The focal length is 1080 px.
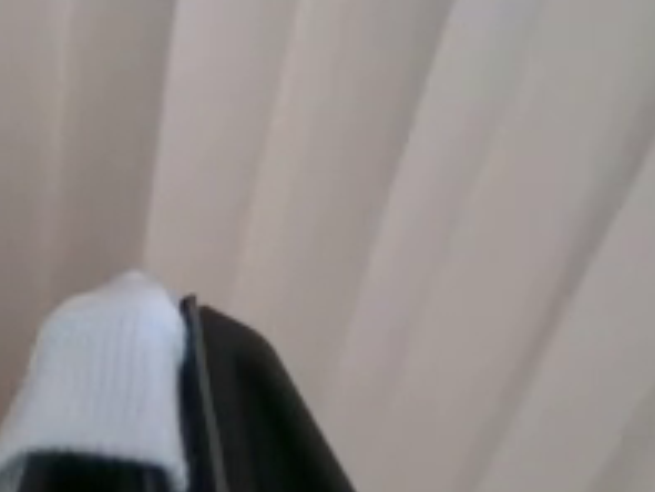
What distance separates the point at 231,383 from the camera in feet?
0.380

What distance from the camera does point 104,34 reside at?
79.1cm

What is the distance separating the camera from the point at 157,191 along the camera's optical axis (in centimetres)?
85.7

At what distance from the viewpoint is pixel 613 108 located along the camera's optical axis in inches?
35.07

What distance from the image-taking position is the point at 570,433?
113.1cm

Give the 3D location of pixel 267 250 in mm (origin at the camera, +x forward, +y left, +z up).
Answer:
(927, 52, -5)

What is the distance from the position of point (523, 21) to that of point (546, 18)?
0.016 metres

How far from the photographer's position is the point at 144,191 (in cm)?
85.6

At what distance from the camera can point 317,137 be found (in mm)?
863

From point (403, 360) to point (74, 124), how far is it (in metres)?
0.380

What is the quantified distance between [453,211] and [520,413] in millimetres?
269

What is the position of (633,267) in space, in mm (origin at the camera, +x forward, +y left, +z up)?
(998, -248, -23)

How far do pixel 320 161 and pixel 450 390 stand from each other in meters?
0.303

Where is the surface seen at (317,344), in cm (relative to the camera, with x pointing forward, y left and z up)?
(100.3, 1.1, -8.9)

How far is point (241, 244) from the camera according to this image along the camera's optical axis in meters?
0.915

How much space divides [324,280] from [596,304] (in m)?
0.240

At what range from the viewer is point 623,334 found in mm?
1049
